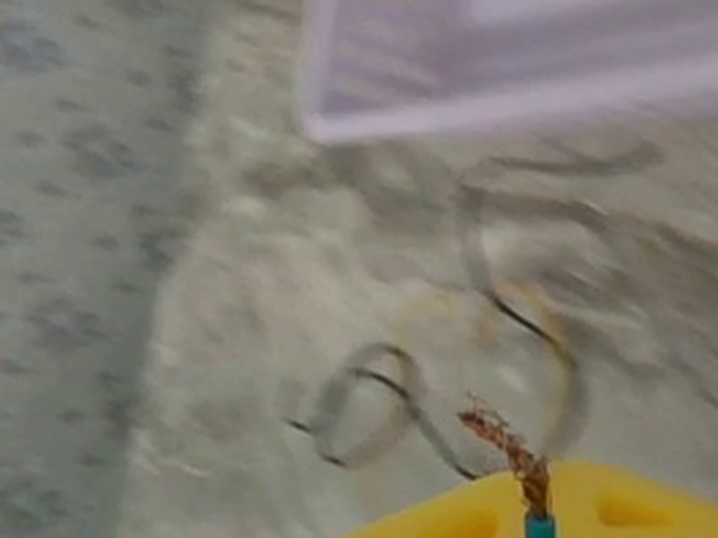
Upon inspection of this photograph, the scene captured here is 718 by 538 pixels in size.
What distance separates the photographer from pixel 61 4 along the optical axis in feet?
2.41

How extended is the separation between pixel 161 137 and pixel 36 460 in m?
0.23

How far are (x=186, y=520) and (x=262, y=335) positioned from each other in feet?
0.38

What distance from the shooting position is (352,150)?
0.57 meters

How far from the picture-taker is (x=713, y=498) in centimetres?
36.8

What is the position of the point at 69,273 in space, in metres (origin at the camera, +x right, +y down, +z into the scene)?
(-0.188, 0.000, 0.750)

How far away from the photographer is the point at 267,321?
0.61 metres

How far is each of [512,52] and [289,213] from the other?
0.18 m

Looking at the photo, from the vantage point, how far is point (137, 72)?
76.7 cm

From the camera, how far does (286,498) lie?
0.57 m

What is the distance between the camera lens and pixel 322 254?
57.9 centimetres

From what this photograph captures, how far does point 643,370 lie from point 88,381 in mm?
462

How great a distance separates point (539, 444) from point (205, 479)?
25.7 centimetres

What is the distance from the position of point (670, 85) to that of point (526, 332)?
17.0 centimetres

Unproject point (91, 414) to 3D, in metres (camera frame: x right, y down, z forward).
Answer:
(-0.175, 0.094, 0.766)

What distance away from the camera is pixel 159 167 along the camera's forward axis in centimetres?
78.2

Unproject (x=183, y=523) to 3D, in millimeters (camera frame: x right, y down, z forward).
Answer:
(-95, 141, 648)

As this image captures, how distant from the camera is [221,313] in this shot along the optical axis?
0.65 meters
